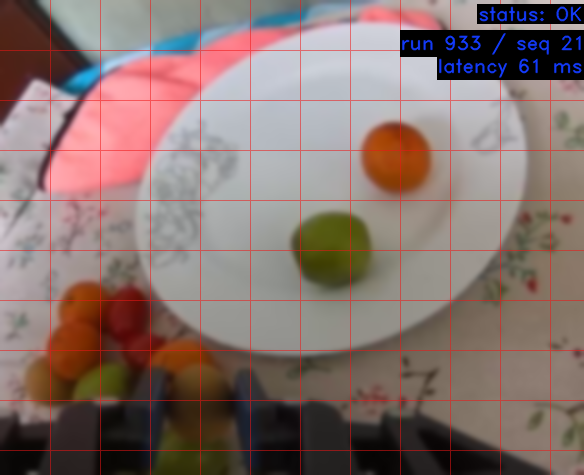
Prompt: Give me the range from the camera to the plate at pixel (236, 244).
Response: Roughly 24.2 cm.

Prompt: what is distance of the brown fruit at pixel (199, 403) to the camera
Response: Roughly 12.6 cm.

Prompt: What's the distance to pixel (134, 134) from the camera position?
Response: Roughly 31.5 cm.

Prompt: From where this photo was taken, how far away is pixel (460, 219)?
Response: Roughly 19.9 cm.

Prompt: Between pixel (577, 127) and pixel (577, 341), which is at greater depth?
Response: Pixel (577, 127).

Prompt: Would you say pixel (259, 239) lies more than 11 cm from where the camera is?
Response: Yes.

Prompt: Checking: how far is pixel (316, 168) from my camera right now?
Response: Roughly 25.1 cm.

